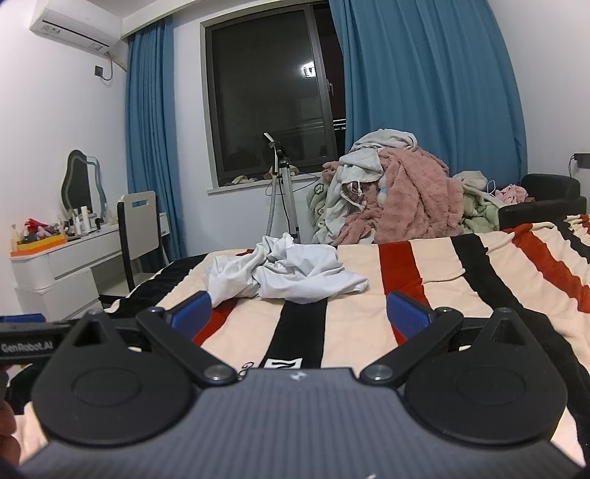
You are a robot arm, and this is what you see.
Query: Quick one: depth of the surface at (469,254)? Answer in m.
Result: 0.58 meters.
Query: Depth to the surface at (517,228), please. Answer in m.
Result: 0.60 meters.
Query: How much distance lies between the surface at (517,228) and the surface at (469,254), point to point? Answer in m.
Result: 0.22 meters.
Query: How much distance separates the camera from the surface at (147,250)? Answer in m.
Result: 1.42 meters.
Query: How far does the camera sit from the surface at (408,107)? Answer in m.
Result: 1.59 meters.
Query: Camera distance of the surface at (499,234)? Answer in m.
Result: 0.63 meters.
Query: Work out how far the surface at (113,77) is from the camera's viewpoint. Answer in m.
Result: 1.63 meters.
